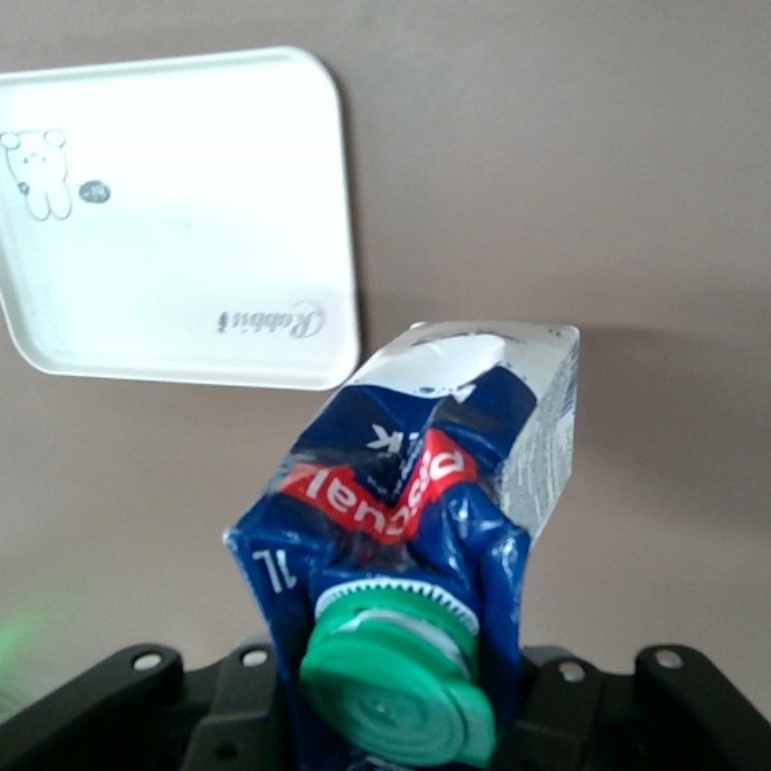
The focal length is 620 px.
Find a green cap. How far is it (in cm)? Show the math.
Position in the image: (391, 662)
Endpoints: (301, 677), (471, 677)
Span in pixels = 471 - 301 = 170 px
Real span ≈ 2.7 cm
Distance = focal length * real span / span in pixels = 620 * 2.7 / 170 = 9.8 cm
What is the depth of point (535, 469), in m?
0.166
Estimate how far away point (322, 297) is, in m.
0.434
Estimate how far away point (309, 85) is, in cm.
38.5
